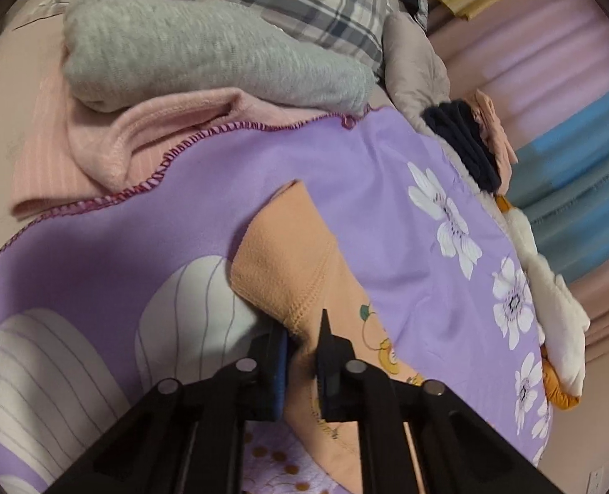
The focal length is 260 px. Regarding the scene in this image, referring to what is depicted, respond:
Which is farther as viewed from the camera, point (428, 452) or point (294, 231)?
point (294, 231)

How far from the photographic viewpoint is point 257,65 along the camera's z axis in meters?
0.097

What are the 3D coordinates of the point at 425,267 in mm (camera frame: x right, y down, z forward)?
(126, 21, 245)

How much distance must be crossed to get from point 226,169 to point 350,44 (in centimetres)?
47.9

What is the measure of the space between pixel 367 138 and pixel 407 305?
18.5cm

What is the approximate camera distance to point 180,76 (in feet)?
0.248

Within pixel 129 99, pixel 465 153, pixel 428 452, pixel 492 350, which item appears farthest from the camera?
pixel 465 153

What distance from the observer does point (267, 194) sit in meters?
0.132

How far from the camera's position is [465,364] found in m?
0.233

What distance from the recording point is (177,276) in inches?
3.71

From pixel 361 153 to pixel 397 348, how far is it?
0.183 metres

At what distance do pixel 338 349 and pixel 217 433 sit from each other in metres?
0.054

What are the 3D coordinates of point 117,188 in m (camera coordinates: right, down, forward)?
(-0.062, -0.020, 0.067)

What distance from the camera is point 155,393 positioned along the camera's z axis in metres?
0.058

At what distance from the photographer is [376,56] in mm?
477

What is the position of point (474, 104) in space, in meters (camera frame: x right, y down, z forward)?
(0.423, -0.358, 0.460)

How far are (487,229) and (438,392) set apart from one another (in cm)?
59.6

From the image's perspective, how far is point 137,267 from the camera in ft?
0.266

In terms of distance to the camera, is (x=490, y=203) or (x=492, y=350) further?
(x=490, y=203)

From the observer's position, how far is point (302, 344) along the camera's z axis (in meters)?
0.100

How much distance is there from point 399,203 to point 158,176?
24.9 centimetres

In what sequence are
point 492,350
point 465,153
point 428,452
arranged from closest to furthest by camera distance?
1. point 428,452
2. point 492,350
3. point 465,153

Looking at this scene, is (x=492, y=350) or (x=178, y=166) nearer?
(x=178, y=166)
